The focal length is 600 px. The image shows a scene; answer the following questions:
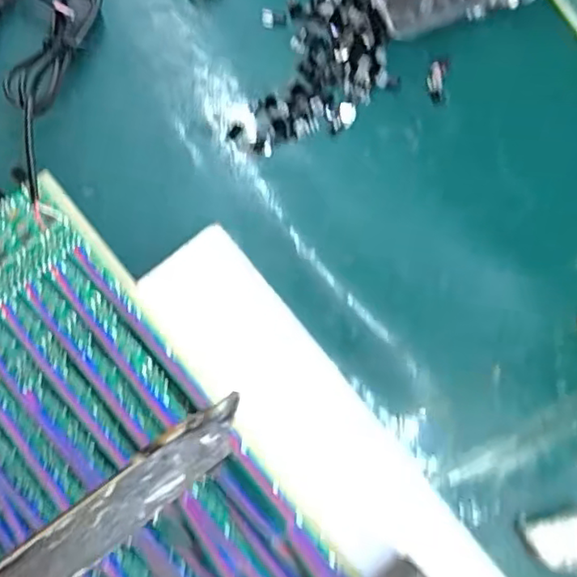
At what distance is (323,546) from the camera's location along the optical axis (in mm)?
241

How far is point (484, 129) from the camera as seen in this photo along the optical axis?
30.5 centimetres

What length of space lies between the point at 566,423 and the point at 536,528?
0.047 m

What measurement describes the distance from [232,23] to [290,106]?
5.2 cm

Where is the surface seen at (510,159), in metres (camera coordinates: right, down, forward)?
(0.104, -0.064, 0.308)

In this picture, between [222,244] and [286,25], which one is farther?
[286,25]

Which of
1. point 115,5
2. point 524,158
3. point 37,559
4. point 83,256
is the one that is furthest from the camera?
point 524,158

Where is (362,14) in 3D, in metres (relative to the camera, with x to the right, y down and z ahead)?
(0.036, -0.135, 0.290)

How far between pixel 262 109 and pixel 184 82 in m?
0.041

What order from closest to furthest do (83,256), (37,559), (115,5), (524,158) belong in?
1. (37,559)
2. (83,256)
3. (115,5)
4. (524,158)

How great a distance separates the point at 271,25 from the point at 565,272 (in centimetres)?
18.1

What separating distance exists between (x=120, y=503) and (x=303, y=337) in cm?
11.3

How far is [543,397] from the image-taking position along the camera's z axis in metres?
0.298

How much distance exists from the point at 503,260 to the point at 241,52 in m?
0.158

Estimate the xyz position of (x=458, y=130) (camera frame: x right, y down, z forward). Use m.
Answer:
(0.080, -0.078, 0.302)

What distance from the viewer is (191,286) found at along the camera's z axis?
0.779 feet

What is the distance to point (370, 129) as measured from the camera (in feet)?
0.965

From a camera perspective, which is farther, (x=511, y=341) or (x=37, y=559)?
(x=511, y=341)

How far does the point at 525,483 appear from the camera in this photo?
296mm

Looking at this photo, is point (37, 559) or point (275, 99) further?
point (275, 99)

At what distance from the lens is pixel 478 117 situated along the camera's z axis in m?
0.304

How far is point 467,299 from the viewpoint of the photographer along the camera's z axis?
11.57 inches

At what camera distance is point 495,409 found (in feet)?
0.967
